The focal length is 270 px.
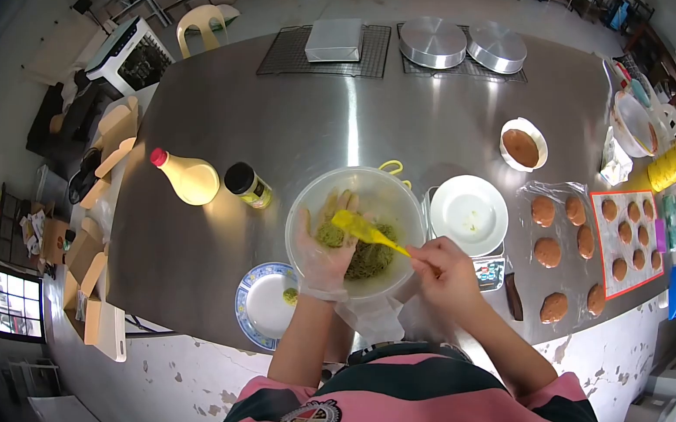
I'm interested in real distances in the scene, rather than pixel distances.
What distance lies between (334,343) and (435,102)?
2.554 feet

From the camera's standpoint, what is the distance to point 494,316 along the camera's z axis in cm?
26.7

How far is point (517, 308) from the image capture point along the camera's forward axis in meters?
0.438

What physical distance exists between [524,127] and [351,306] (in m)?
0.582

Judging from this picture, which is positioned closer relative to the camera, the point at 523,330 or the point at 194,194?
the point at 523,330

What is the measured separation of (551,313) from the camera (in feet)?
1.392

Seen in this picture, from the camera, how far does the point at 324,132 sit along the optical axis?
76.66 inches

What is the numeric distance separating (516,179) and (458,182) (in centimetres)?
20.8

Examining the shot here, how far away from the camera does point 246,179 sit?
0.517 m

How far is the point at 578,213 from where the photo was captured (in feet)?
1.552

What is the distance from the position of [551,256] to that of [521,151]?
0.868ft

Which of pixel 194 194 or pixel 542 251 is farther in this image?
pixel 194 194

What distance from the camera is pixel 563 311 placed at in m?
0.419

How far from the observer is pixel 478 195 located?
478 millimetres

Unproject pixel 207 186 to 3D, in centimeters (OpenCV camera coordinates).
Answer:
(-32.4, -5.8, 60.2)

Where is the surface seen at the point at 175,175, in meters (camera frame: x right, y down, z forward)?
(-0.361, -0.074, 0.507)

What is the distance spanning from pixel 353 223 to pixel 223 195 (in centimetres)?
47.7

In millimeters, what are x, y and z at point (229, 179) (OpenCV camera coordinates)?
(-224, -62, 514)

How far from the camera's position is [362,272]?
1.689 ft

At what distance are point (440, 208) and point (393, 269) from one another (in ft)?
0.492

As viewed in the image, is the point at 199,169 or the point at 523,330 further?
the point at 199,169
